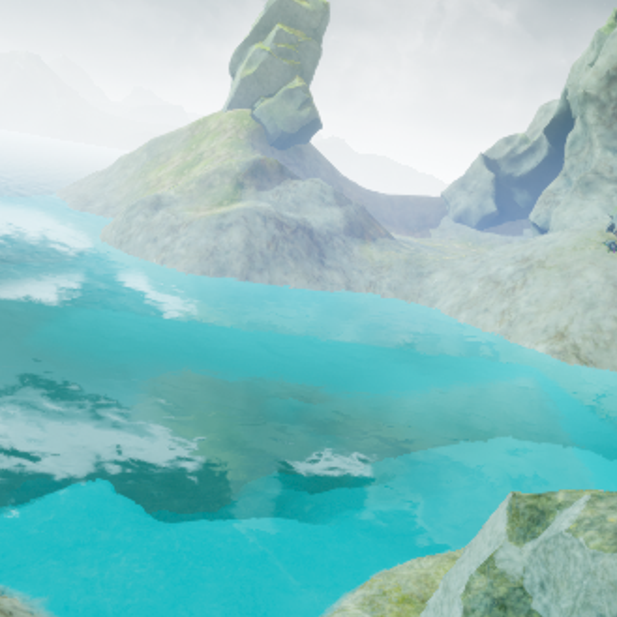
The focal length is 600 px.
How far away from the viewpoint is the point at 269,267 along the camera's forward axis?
43.8 meters

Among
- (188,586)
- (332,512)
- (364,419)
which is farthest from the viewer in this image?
(364,419)

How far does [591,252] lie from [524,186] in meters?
30.8

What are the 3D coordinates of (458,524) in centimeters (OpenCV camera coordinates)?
(444, 638, 1677)

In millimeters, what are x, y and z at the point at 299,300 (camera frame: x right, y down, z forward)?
(-555, -298, 41834)

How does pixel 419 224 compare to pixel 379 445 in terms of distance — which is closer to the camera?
pixel 379 445

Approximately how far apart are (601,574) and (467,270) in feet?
130

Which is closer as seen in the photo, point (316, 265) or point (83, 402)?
point (83, 402)

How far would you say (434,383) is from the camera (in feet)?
111

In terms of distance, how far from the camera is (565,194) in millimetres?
53643

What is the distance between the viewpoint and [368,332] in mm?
40820

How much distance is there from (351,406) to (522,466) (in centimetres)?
1328

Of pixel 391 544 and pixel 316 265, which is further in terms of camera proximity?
pixel 316 265

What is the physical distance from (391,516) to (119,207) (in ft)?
179

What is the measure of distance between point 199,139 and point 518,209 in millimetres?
35785

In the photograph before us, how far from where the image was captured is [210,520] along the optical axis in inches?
585

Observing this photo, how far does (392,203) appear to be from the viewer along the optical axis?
74.2m

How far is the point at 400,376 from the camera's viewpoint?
34.2 metres

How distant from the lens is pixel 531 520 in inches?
326

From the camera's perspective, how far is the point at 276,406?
1252 inches

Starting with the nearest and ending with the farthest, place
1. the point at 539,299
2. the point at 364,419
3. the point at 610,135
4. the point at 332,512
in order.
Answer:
the point at 332,512
the point at 364,419
the point at 539,299
the point at 610,135

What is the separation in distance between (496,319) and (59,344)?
27.2 metres

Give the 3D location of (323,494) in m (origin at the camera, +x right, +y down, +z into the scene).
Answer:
(0.54, 6.56, 20.36)
